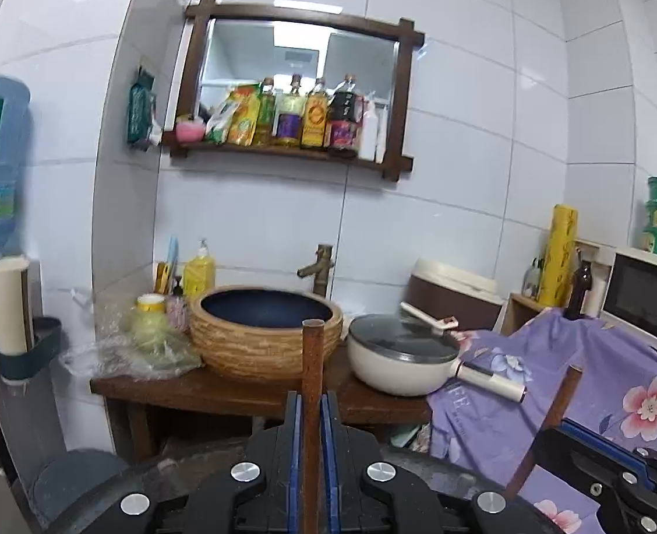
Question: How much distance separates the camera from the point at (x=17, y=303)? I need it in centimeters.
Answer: 45.8 cm

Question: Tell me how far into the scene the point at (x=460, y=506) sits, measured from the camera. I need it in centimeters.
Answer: 6.5 cm

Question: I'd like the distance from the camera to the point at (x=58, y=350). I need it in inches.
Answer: 23.9 in

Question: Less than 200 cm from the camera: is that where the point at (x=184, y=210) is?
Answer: yep

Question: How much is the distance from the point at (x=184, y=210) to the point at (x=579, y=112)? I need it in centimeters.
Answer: 153.4 cm

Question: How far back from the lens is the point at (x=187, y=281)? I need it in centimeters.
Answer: 100.7 cm

